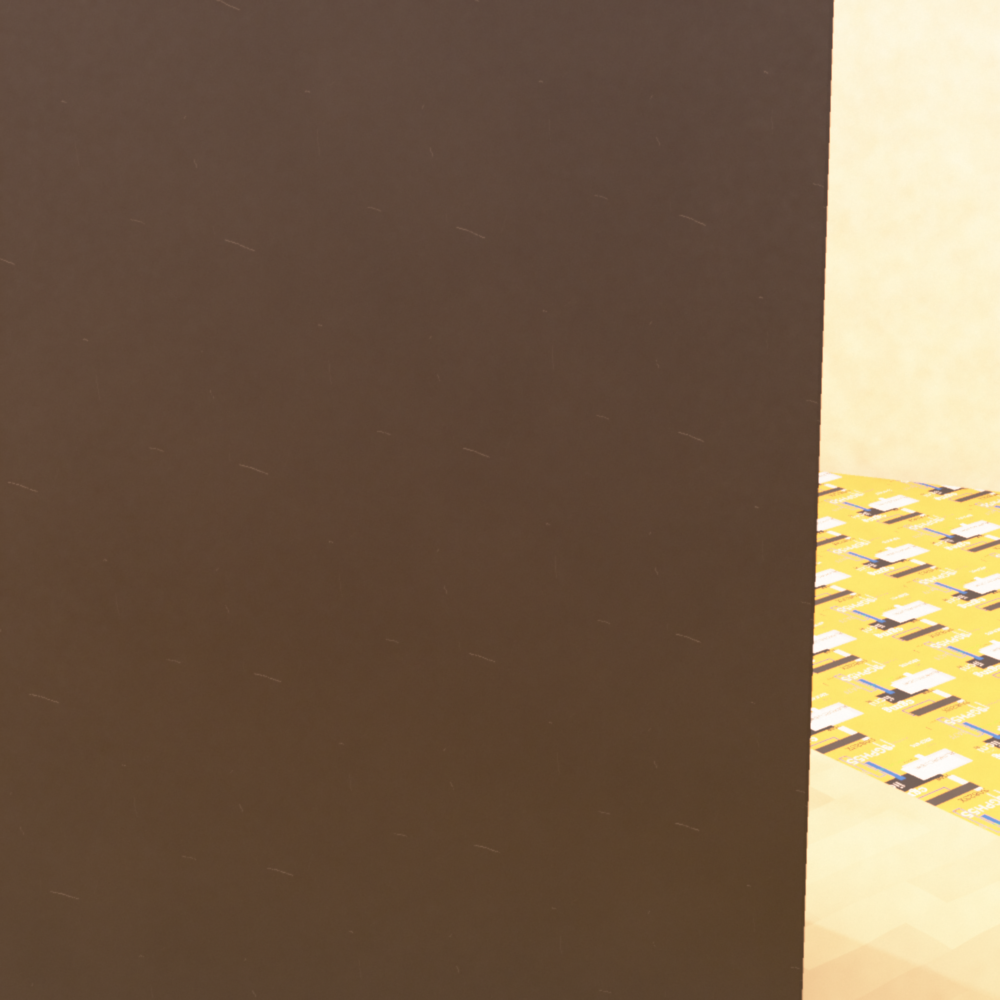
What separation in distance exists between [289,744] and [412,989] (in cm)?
11.5

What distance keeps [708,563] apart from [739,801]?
0.099 meters

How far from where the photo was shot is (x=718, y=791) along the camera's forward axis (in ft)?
2.422

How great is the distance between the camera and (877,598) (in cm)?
311.3

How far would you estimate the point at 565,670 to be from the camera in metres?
0.711

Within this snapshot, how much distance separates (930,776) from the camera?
250.8 centimetres

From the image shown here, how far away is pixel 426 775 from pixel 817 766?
0.435 meters

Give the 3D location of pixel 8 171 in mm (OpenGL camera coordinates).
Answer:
(-158, 105, -620)

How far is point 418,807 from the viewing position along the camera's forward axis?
28.21 inches

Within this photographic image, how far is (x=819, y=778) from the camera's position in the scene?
1078mm

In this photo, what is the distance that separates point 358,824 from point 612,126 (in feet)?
0.884

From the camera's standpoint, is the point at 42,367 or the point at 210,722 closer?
the point at 42,367

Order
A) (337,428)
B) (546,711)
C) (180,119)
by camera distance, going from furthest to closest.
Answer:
(546,711) → (337,428) → (180,119)

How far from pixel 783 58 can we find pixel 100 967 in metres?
0.408

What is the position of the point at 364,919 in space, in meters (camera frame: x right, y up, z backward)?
(-0.051, -0.158, -0.727)

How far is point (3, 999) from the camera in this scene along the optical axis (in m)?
0.709

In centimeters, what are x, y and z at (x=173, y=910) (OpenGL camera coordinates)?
(-12.0, -15.1, -71.1)

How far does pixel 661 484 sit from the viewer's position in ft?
2.280

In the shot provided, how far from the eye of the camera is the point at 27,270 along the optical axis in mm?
630

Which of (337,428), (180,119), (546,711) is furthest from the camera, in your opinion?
(546,711)

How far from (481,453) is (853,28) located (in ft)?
9.836

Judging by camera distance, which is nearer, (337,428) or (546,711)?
(337,428)
